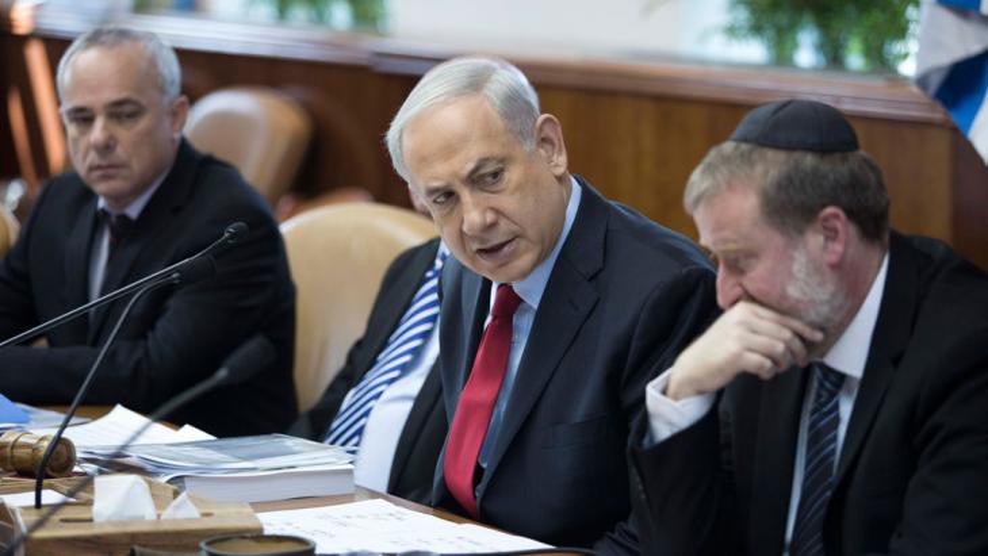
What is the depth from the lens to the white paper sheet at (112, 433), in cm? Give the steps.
Opposite edges: (30, 430), (215, 438)
Real span across the view: about 34.6 cm
Apparent span = sqrt((215 - 30)^2 + (438 - 430)^2) = 185 px
Focal length: about 3240 px
Distance = focal length * real span / apparent span = 3240 * 34.6 / 185 = 606.0 cm
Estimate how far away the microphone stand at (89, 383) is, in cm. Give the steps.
Opposite edges: (167, 270), (33, 494)
Real span across the view: about 39.8 cm
Apparent span = sqrt((167 - 33)^2 + (494 - 270)^2) = 261 px
Distance = focal length * real span / apparent span = 3240 * 39.8 / 261 = 494.1 cm
